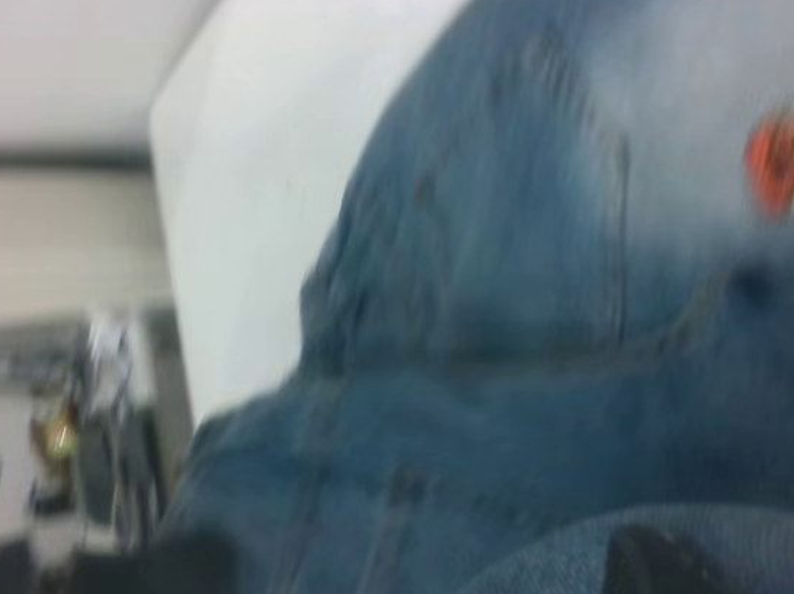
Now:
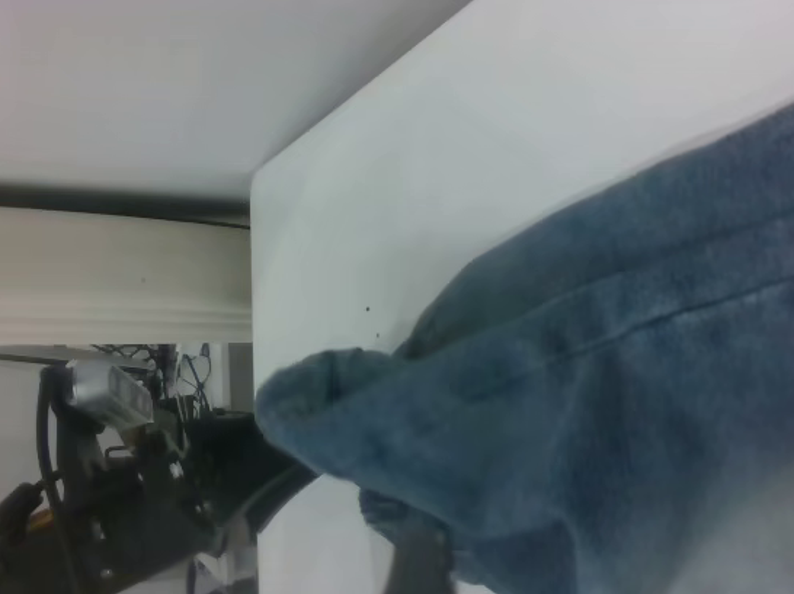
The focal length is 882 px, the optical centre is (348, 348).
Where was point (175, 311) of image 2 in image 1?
[86, 270]
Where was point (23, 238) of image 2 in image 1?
out of view
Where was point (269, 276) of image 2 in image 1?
[179, 215]
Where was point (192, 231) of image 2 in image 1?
[92, 188]
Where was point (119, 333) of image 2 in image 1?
[31, 297]
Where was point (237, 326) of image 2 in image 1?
[153, 279]
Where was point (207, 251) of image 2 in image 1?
[110, 207]
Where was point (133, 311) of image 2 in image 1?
[42, 273]
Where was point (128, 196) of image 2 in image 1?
[20, 162]
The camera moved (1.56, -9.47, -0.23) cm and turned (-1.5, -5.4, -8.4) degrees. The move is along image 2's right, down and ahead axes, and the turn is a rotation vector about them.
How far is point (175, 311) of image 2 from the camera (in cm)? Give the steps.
Match in image 1: (86, 270)
Lens distortion: small
Corrected for the turn = (86, 270) rotated by (1.5, 5.4, 8.4) degrees = (189, 218)
Disparity in y = 218 - 311 = -93 px
Pixels from centre = 218 - 348 = -130 px
Depth = (focal length * move down - pixels from centre * move ahead) / disparity = (882 * (-9.47) - (-130) * (-0.23)) / (-93) = (-8352.54 - 29.9) / (-93) = -8382.44 / (-93) = 90.1 cm
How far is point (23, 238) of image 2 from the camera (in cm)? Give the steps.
Match in image 1: out of view, so can't triangulate
Depth by eye ≈ 84.0 cm
